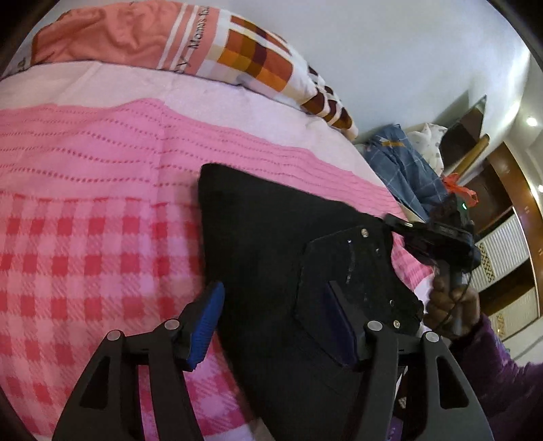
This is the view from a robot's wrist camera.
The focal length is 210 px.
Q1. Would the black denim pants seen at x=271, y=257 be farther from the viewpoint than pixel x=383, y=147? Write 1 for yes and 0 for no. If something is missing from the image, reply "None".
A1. 0

